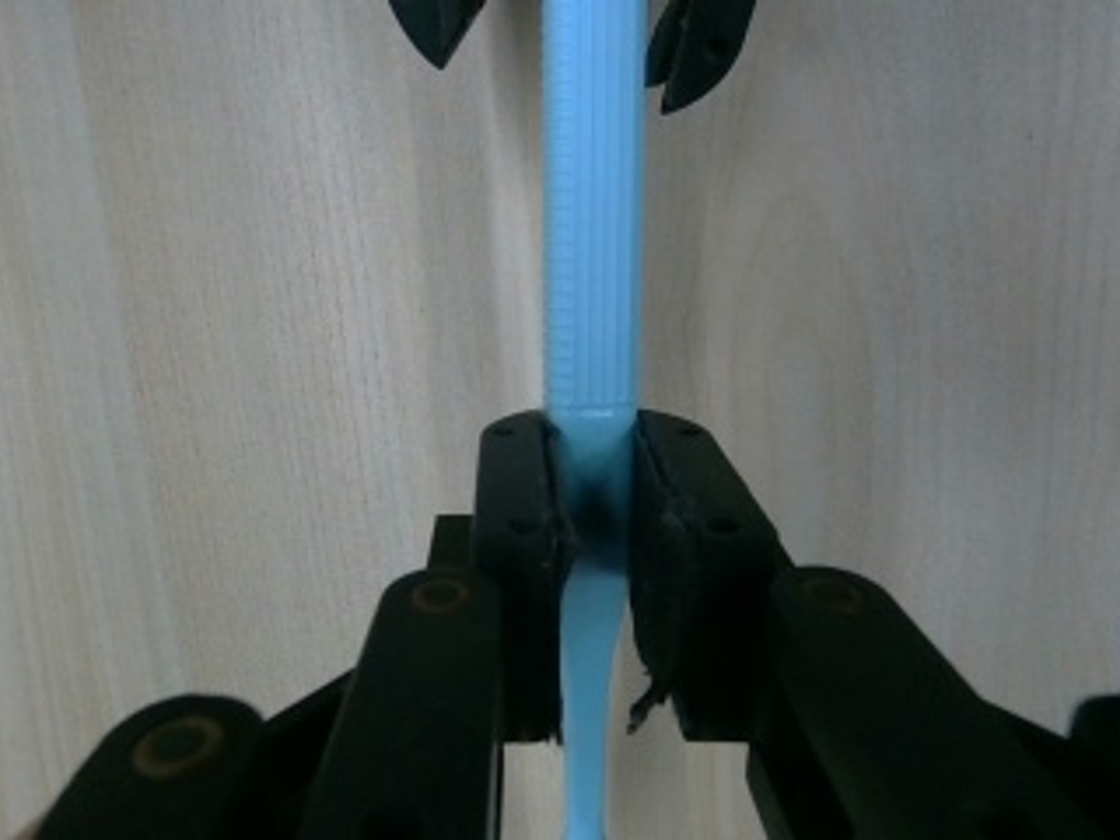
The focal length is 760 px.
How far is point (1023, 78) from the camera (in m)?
0.13
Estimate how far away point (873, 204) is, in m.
0.14
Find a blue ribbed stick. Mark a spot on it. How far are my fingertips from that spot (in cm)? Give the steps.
Where the fingertips would meet: at (593, 470), depth ≈ 11.4 cm
Blue ribbed stick: at (593, 229), depth ≈ 8.2 cm
Forward = object depth - fingertip depth = 8.2 - 11.4 = -3.2 cm
Right of the fingertips ≈ -0.3 cm
Down from the fingertips ≈ -2.8 cm
Straight-line distance = √(forward² + right² + down²) = √((-3.2)² + (-0.3)² + (-2.8)²) = 4.3 cm
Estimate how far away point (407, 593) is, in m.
0.07
